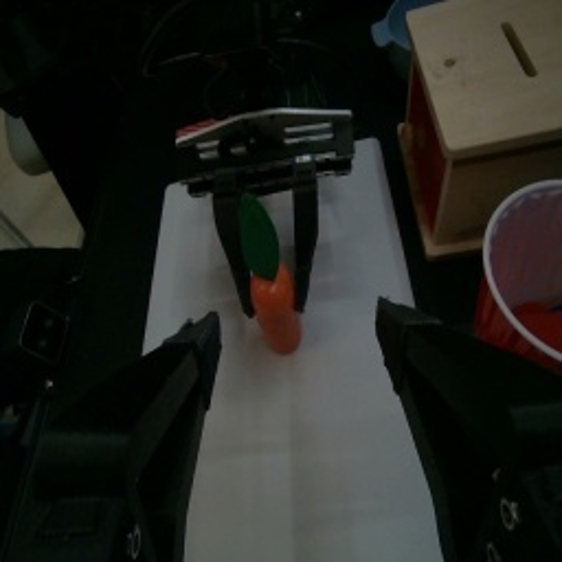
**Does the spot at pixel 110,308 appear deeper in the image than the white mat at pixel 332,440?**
Yes.

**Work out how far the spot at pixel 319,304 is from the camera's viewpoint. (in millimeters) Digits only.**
330

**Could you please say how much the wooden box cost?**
Sorry, the photo can't show that

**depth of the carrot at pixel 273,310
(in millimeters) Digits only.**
268

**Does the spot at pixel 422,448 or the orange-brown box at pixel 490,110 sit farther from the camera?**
orange-brown box at pixel 490,110

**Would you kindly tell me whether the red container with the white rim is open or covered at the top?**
It is open

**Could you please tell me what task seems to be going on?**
A gripper handling a toy carrot

